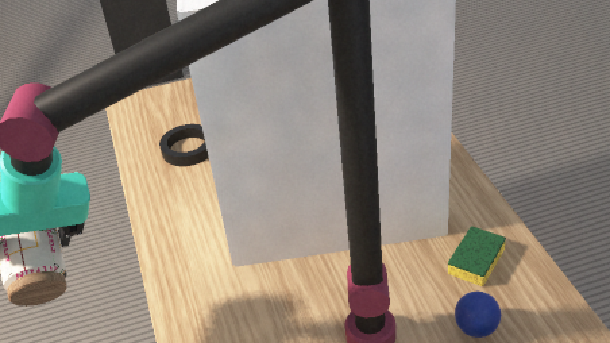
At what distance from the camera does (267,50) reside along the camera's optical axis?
1.057 m

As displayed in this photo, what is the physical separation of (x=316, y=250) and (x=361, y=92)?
19.39 inches

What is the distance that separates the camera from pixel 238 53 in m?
1.055

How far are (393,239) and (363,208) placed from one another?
349 mm

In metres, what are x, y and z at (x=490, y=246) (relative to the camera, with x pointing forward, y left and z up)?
(1.251, -0.296, -0.120)

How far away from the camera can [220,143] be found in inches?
45.13

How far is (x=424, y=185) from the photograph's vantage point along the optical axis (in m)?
1.241

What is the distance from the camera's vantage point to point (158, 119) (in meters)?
1.656

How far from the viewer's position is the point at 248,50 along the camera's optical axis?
3.458ft

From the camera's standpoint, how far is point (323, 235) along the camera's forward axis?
1286mm

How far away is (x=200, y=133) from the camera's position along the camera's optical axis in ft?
5.178

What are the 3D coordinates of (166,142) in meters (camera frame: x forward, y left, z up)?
(1.551, 0.270, 0.057)

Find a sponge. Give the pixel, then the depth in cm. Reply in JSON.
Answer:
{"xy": [477, 255], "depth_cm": 123.8}

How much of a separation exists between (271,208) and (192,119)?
477mm
